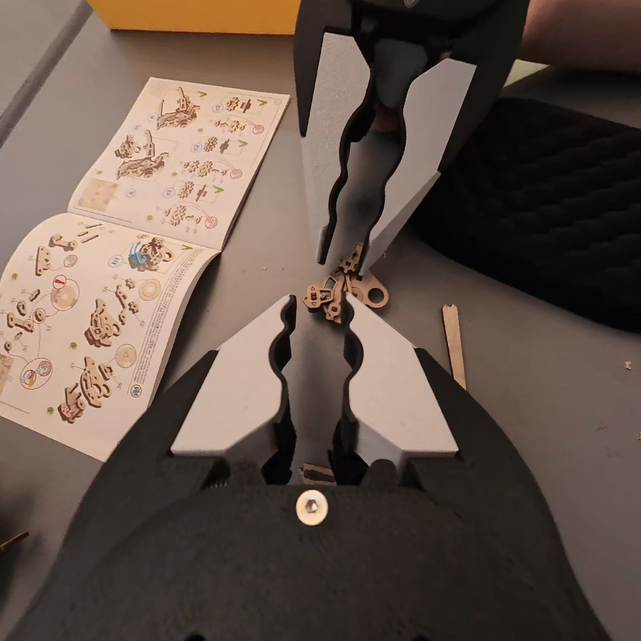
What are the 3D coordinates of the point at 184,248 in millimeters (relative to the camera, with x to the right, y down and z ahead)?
(-97, -51, 192)

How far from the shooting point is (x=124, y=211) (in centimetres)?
21.2

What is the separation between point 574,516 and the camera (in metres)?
0.135

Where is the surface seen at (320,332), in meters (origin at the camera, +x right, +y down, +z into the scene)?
(0.000, 0.008, 0.174)

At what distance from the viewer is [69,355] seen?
6.96 inches

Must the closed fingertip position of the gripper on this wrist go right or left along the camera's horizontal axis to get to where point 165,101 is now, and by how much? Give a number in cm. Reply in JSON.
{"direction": "left", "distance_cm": 14.0}

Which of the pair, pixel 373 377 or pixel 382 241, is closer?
pixel 373 377

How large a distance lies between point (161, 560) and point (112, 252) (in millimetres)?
207

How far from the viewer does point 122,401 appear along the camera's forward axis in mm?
168

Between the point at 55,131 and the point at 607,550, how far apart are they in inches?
19.33

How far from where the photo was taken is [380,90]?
143 mm

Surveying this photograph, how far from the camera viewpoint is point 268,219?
7.91 inches

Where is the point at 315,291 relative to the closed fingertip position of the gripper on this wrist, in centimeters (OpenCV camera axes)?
(-0.2, -0.4, 1.6)

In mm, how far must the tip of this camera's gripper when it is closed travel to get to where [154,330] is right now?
108

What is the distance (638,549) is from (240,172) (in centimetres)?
32.4

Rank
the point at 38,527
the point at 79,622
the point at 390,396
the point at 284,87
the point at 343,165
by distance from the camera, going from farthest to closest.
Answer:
the point at 284,87 > the point at 38,527 > the point at 343,165 > the point at 390,396 > the point at 79,622

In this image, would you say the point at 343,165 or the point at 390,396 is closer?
the point at 390,396

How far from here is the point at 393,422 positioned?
70 millimetres

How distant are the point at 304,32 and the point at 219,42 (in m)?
0.217

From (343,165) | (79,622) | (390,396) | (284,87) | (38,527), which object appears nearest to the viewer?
(79,622)

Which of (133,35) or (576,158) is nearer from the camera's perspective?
(576,158)

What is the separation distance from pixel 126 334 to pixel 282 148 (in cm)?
18.1

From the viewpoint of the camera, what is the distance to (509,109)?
0.183m

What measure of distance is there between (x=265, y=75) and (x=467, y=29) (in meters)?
0.197

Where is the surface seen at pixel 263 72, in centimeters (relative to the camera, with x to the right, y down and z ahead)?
(-5.1, -22.3, 24.2)

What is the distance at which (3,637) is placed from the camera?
14.4cm

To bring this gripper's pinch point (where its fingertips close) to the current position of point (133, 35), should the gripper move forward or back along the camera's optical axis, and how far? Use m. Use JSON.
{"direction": "forward", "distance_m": 0.123}
